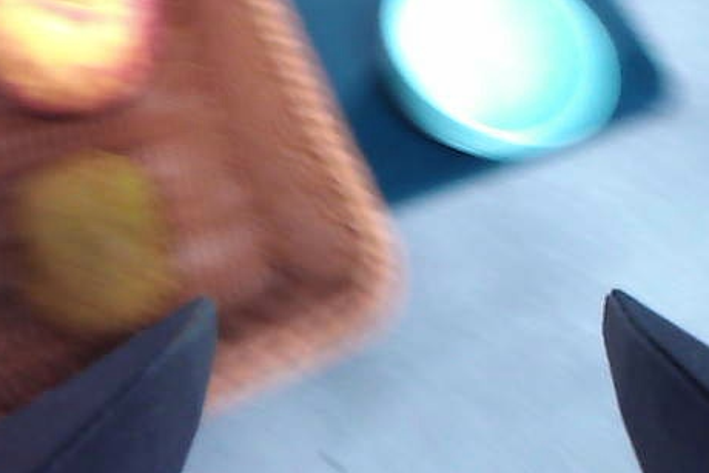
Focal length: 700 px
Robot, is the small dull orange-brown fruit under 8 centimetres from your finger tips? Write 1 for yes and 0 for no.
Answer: 0
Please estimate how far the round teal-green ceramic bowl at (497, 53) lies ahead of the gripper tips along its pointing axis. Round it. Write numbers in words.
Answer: Thirty-one centimetres
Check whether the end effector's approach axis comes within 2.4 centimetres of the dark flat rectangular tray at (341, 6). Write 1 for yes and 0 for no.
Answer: 0
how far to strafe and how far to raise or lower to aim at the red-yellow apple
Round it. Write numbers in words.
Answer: Fourteen centimetres left, two centimetres up
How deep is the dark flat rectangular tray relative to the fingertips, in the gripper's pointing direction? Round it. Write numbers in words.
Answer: Thirty-two centimetres
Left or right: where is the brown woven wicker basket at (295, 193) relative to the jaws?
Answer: Left
